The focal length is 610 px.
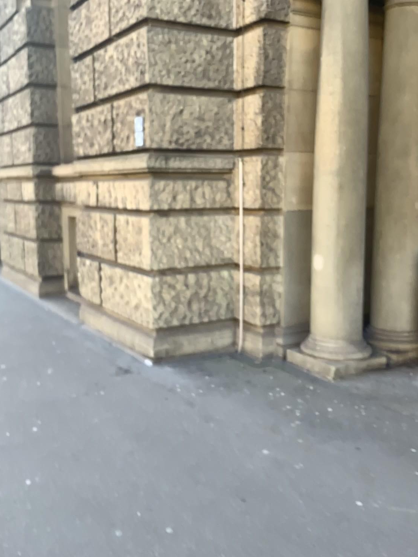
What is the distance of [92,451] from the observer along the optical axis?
3459 millimetres

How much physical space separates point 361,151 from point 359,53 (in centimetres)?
75

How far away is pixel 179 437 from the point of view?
3673 mm

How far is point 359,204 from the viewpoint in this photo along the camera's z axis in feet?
15.7

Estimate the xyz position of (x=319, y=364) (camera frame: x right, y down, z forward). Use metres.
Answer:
(0.86, 0.67, 4.74)

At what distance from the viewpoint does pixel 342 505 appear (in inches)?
116

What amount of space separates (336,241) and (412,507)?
7.45ft

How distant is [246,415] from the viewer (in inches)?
158

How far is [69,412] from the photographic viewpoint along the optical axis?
4016mm

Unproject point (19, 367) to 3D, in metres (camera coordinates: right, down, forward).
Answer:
(-1.53, 0.72, 4.88)

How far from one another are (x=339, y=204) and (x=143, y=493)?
2.69 metres

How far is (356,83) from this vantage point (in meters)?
4.61

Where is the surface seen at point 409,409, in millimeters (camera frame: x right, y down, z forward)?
(1333, 869, 4088)

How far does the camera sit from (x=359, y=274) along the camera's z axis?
4.98 metres

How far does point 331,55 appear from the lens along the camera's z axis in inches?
180

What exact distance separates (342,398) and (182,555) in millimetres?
2065
